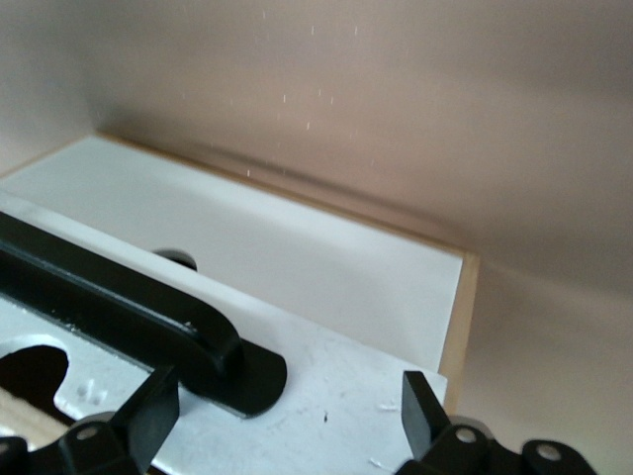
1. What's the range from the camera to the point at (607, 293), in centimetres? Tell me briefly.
Roughly 23.9 centimeters.
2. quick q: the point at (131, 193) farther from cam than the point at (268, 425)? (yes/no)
yes
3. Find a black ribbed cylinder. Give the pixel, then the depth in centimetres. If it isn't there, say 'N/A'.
N/A
